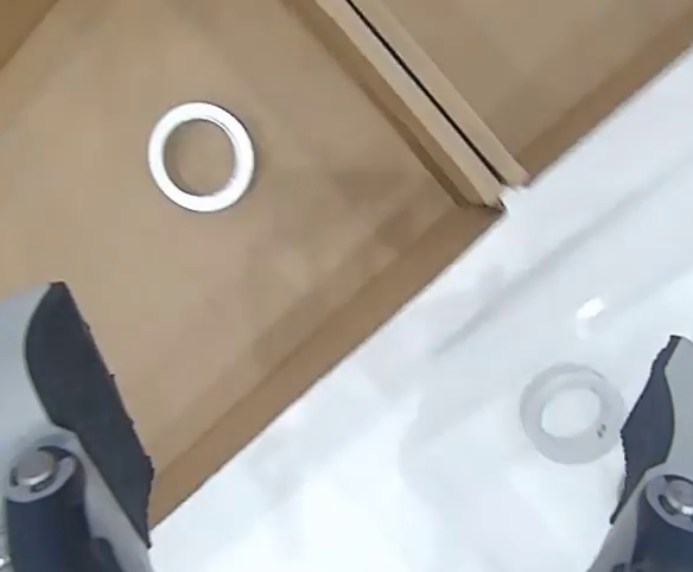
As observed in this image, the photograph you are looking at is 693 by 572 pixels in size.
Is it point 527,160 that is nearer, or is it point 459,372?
point 527,160

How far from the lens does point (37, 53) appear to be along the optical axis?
0.280 m

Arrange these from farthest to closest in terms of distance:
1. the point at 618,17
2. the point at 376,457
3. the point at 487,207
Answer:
the point at 376,457
the point at 618,17
the point at 487,207

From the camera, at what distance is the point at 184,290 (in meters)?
0.295

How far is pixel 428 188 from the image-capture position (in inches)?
10.81

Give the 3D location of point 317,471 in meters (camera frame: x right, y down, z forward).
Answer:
(-0.016, 0.103, 0.310)

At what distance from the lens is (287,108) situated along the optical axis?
0.273 m

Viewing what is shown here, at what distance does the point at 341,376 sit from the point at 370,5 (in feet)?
0.576

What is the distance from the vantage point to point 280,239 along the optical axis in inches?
11.23

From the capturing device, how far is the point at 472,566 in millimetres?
314

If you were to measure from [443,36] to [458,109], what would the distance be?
0.078 meters

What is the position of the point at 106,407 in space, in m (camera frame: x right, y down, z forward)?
(-0.042, 0.021, 0.100)

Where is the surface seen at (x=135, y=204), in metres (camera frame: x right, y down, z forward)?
(-0.105, -0.041, 0.289)

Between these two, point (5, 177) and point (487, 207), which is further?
point (5, 177)

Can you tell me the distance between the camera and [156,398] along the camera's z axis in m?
0.309

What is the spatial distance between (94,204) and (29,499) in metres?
0.244

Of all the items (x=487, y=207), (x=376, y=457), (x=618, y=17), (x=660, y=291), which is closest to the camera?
(x=487, y=207)

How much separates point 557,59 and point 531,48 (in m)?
0.013

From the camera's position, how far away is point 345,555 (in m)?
0.320

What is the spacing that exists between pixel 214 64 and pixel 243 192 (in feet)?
0.200

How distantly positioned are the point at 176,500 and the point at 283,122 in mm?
183

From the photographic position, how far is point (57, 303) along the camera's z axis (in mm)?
97

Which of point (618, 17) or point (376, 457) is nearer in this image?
point (618, 17)
